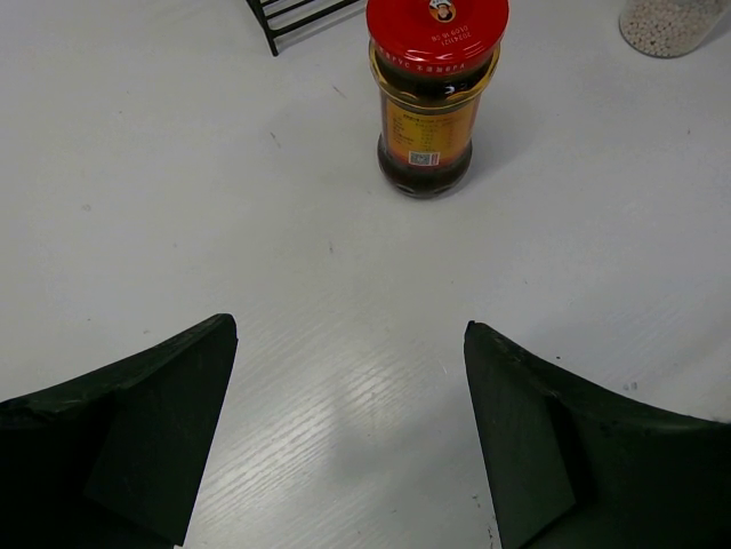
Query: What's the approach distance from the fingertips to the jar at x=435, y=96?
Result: 12.8 centimetres along the approach axis.
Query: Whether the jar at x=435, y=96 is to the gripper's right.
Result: Yes
